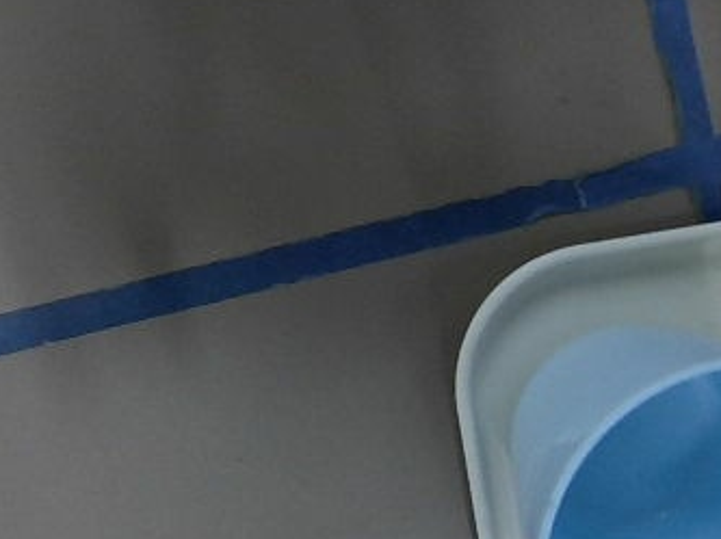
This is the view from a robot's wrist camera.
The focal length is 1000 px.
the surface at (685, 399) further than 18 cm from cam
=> yes
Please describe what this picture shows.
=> The picture shows a plain grey surface marked with strips of blue tape, with part of a pale, round-cornered container holding a rounded blue object at the lower right.
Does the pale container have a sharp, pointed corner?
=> No, the visible corner of the pale container is rounded.
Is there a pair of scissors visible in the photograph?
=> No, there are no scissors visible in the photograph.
